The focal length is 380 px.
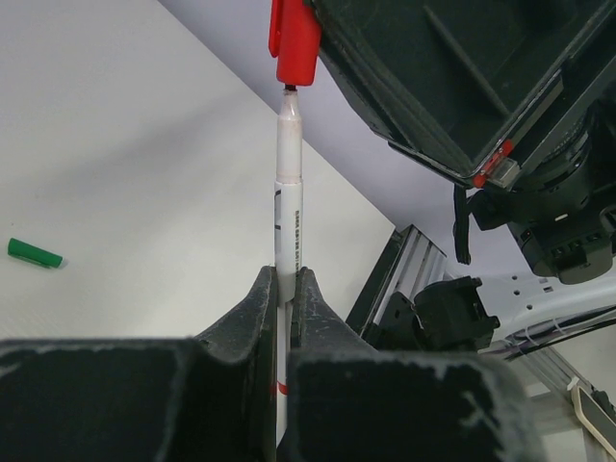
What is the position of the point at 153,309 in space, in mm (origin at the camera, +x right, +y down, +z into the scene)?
(-148, 73, 362)

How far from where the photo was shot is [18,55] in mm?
443

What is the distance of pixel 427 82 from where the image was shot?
119 millimetres

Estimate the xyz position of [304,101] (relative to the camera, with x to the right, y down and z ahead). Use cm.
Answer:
(-0.4, -24.4, 69.6)

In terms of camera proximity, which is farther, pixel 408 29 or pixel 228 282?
pixel 228 282

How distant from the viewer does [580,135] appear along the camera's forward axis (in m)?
0.182

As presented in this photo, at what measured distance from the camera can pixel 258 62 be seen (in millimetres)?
699

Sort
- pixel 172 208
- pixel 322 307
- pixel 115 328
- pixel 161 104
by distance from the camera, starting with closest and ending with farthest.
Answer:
pixel 322 307 → pixel 115 328 → pixel 172 208 → pixel 161 104

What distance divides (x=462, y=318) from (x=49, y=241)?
1.360 feet

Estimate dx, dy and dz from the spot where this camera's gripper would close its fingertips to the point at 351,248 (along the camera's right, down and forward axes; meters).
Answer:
(0.069, 0.005, 0.441)

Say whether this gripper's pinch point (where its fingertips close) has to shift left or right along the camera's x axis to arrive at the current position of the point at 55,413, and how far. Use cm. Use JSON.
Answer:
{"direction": "left", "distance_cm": 2.2}

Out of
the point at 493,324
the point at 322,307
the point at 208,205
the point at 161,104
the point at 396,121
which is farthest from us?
the point at 161,104

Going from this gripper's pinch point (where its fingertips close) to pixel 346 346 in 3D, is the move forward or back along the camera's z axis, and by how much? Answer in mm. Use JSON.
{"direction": "back", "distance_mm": 67}

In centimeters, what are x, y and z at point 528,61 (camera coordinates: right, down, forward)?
(7.4, -5.8, 12.5)

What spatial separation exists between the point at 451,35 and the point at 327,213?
0.492 metres

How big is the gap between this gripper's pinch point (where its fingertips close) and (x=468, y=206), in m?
0.152

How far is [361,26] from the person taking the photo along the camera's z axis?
105 millimetres

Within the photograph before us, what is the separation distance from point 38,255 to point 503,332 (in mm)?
448

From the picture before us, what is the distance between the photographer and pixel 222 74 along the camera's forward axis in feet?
2.187

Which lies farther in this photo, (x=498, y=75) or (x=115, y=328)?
(x=115, y=328)

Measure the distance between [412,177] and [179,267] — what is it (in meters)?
0.450

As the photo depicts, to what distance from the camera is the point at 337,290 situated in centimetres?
52.0

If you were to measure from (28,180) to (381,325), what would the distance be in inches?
17.35

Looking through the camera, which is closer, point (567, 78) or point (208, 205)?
point (567, 78)

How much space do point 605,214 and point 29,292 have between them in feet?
1.404

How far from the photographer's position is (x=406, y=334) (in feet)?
1.507

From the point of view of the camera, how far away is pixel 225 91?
641mm
